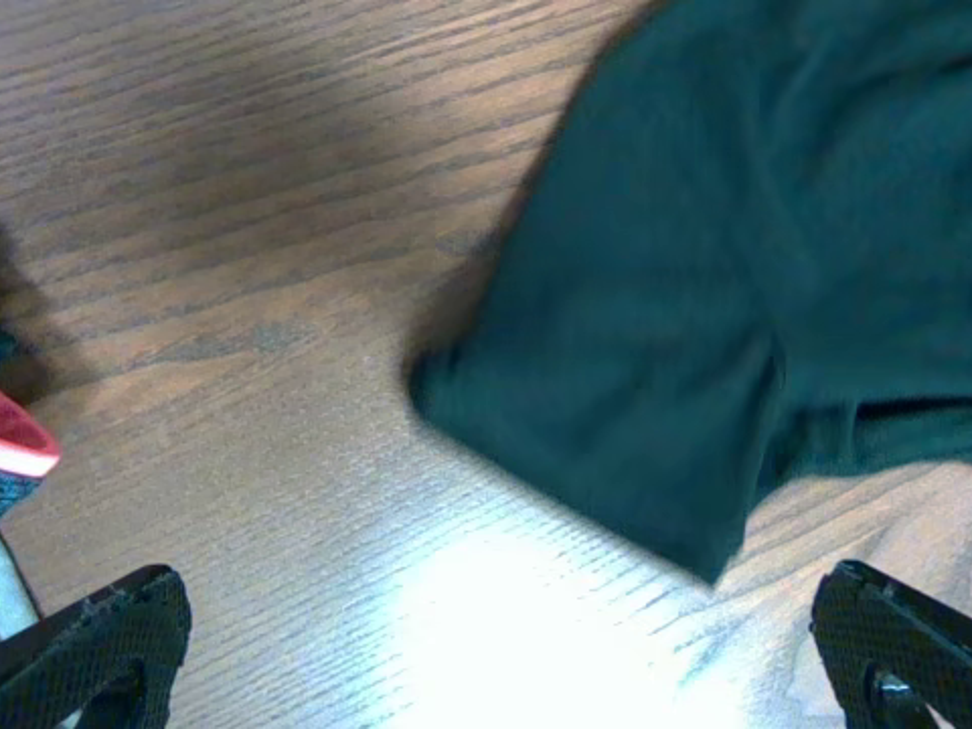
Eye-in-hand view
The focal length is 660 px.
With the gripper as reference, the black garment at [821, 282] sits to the right.
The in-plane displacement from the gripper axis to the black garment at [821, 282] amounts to 5.5 in right and 0.9 in down.
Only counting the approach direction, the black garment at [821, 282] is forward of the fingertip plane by 8.0 in.
